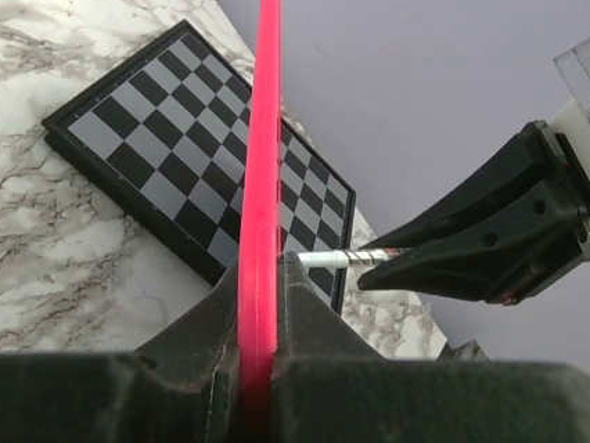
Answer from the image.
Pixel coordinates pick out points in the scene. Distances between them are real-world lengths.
Operator: The spot at (x=61, y=303) is how far from the spot at (x=333, y=122)? Tell me briefly.
Robot: Best guess: 22 in.
Operator: closer one? the spot at (x=218, y=201) / the spot at (x=333, y=122)
Tell me briefly.
Robot: Should be the spot at (x=218, y=201).
Operator: depth of the spot at (x=61, y=303)
Tell me briefly.
Robot: 14 in or so.
